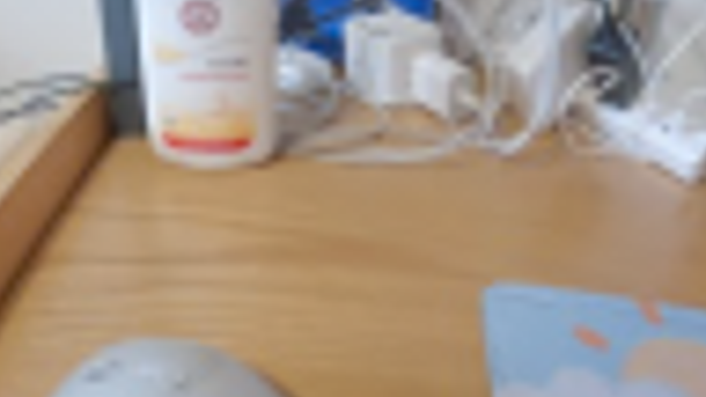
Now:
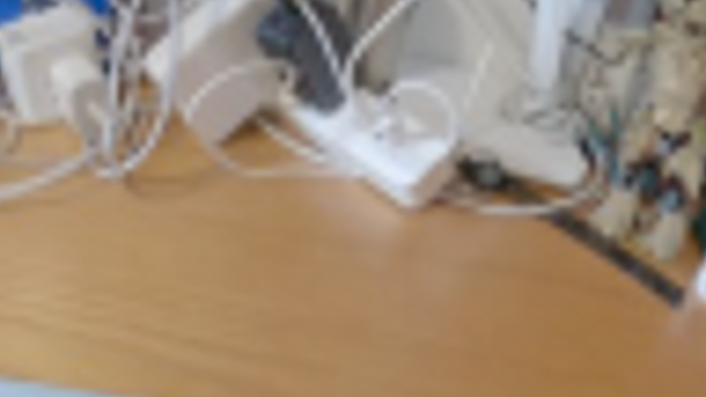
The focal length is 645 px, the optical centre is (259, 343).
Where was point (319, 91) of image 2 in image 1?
[627, 93]
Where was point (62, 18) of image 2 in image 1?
[399, 20]
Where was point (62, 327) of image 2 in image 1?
[530, 249]
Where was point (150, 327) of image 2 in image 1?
[588, 251]
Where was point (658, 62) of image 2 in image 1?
out of view
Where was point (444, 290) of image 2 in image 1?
out of view
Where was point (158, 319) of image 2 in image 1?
[590, 246]
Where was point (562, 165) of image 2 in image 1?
out of view
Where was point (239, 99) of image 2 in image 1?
[564, 95]
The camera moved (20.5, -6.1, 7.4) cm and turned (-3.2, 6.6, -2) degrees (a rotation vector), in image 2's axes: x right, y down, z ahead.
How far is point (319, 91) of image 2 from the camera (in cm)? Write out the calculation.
Match in image 1: (627, 93)
Lens distortion: too large to triangulate
Estimated depth: about 35.4 cm
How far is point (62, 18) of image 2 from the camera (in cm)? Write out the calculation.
Match in image 1: (399, 20)
Lens distortion: too large to triangulate
Estimated depth: about 37.7 cm
